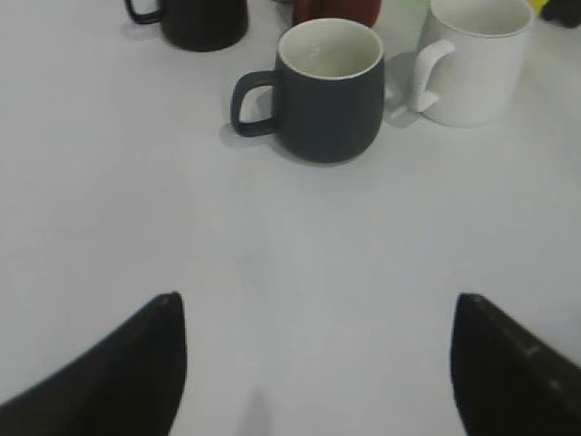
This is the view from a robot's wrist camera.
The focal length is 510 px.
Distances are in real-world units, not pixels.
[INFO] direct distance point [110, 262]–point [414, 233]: 20.7 cm
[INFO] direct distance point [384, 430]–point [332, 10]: 37.6 cm
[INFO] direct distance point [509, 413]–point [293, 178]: 31.4 cm
